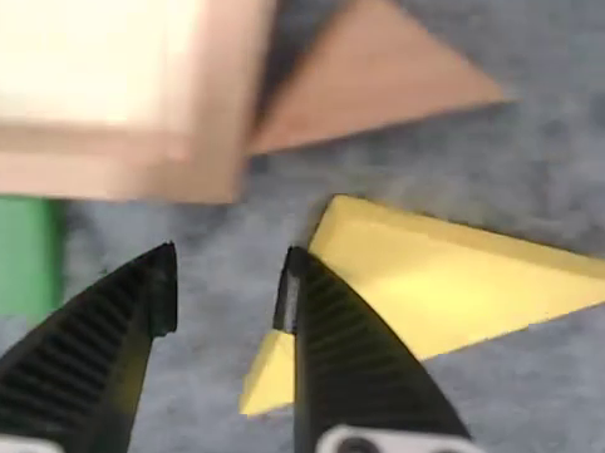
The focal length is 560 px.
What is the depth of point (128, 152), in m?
0.107
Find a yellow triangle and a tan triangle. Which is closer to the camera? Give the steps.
Yellow triangle: pixel (453, 286), depth ≈ 12.4 cm
Tan triangle: pixel (375, 72), depth ≈ 9.5 cm
Compare the depths: 9.5 < 12.4
Closer to the camera: tan triangle
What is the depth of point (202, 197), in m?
0.108
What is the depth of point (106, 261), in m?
0.129
